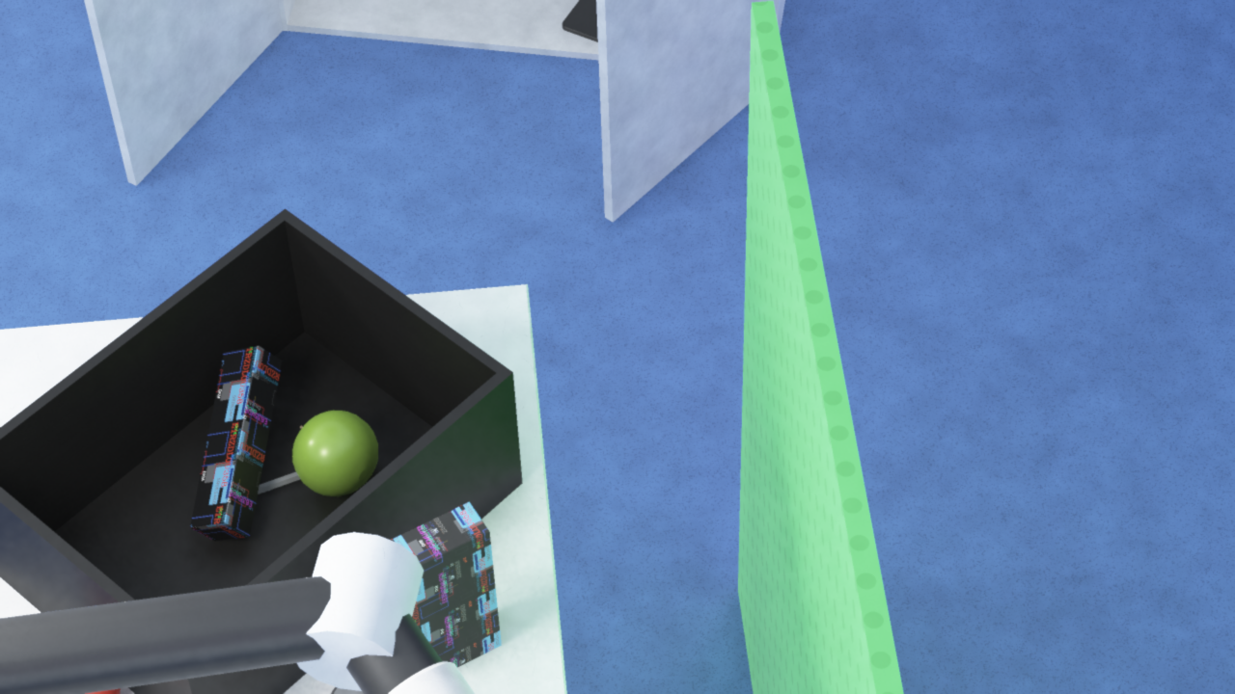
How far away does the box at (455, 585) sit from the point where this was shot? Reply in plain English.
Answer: The camera's distance to the box at (455, 585) comes out to 2.32 meters.
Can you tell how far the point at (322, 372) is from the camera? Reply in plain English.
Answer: The distance from the camera to the point at (322, 372) is 2.63 meters.
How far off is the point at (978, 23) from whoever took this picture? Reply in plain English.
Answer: From where the picture was taken, the point at (978, 23) is about 3.78 meters away.
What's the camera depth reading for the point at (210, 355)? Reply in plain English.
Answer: From the lens, the point at (210, 355) is about 2.56 meters away.
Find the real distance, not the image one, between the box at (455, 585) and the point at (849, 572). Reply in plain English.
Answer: The actual distance between the box at (455, 585) and the point at (849, 572) is close to 0.40 meters.
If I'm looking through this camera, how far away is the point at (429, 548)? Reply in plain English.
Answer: The distance from the camera to the point at (429, 548) is 2.28 meters.
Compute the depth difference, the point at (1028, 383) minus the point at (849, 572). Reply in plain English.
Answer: The depth gap between the point at (849, 572) and the farther point at (1028, 383) is 1.30 meters.
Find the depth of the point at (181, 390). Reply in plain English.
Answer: The distance from the camera to the point at (181, 390) is 2.56 meters.
